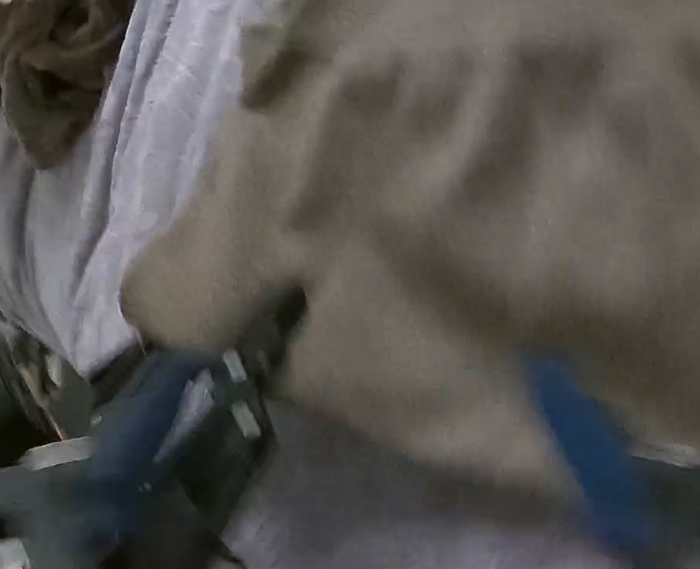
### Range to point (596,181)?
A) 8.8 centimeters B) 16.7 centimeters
B

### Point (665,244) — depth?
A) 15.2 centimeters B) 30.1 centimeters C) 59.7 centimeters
A

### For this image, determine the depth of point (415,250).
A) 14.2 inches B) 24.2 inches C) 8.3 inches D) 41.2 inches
C

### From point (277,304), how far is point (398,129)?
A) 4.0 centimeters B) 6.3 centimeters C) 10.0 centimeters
C

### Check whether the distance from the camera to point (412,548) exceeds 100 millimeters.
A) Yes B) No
A

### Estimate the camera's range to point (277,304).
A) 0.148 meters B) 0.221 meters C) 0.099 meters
B

